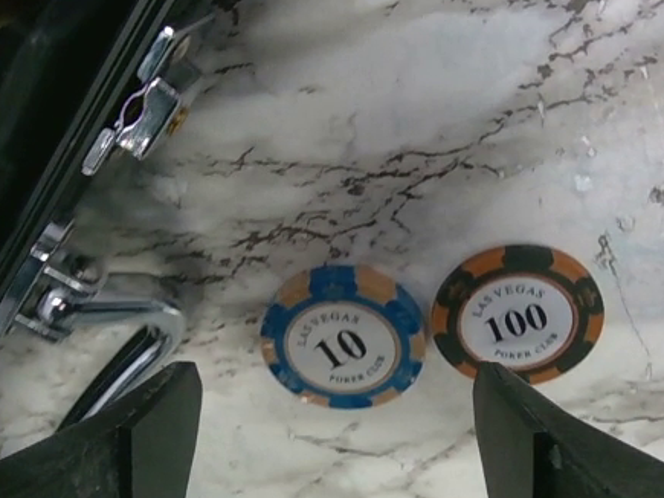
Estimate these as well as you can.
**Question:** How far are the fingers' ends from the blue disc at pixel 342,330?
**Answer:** 1.5 centimeters, roughly.

